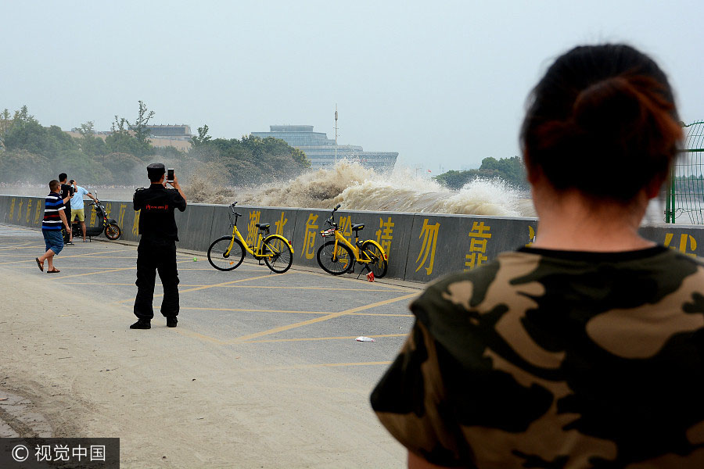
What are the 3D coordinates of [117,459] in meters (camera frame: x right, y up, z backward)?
(-1.42, -1.36, -4.26)

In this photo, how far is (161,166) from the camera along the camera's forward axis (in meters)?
8.27

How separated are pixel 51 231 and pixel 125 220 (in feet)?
30.1

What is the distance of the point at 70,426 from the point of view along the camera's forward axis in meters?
4.79

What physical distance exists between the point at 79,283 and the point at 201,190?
4544 cm

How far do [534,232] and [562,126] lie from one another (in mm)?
10434

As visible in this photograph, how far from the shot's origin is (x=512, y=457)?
1.25 metres

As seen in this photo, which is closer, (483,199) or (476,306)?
(476,306)

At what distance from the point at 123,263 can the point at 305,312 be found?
23.9 feet

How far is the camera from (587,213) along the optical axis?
1.29 metres

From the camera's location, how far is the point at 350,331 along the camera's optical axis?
8305 millimetres

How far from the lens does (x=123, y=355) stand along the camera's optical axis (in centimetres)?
684

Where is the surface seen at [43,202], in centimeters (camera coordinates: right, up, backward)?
(-1252, 132, -2852)

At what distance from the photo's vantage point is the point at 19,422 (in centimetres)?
489

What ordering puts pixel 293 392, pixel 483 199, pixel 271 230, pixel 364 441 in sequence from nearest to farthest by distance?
pixel 364 441 < pixel 293 392 < pixel 271 230 < pixel 483 199

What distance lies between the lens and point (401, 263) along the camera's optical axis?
44.3ft

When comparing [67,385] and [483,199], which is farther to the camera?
[483,199]

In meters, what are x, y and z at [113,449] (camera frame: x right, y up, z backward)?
(-1.49, -1.35, -4.39)

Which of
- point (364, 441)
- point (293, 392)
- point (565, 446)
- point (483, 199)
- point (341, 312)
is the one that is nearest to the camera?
point (565, 446)

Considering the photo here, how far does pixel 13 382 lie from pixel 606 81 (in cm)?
589

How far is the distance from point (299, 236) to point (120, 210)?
30.9ft

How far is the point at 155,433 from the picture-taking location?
4.66 m
